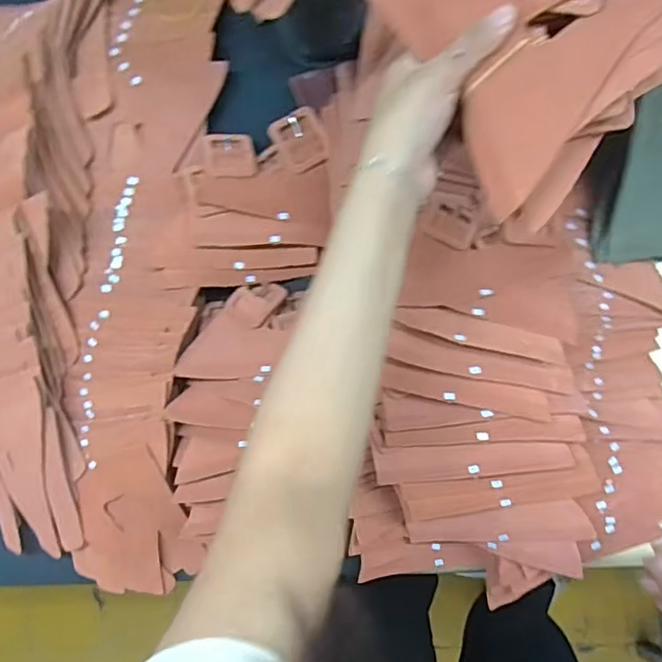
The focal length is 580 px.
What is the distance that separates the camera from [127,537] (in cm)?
53.3

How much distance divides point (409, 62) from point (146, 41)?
309 mm

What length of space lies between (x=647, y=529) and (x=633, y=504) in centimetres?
3.0

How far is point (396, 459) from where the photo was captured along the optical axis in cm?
49.7

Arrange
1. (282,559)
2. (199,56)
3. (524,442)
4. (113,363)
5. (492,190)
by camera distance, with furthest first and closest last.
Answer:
(199,56), (113,363), (524,442), (492,190), (282,559)

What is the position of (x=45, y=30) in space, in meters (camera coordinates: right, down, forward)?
(-0.273, -0.278, 0.572)

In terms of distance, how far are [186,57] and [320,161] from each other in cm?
16.3

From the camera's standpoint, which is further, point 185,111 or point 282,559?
point 185,111

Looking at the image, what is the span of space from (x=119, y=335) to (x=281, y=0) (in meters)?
0.298

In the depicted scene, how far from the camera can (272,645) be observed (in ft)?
0.723

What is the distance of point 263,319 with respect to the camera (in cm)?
55.8

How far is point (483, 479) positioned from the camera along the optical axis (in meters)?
0.494

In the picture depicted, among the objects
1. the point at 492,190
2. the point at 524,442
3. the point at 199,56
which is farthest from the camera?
the point at 199,56

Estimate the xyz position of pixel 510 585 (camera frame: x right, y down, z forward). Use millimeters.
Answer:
(168, 244, 538)

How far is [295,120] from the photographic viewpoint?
1.884ft

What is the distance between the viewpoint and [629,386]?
1.836 feet

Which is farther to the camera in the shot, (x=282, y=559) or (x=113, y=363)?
(x=113, y=363)

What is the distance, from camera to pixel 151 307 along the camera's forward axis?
53.7 centimetres

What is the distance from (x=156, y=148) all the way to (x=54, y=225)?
0.404 ft

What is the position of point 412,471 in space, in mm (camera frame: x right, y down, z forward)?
(68, 124, 497)

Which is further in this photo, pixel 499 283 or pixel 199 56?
pixel 199 56

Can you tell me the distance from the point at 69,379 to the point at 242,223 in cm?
22.1

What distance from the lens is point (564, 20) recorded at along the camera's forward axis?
40.4 cm
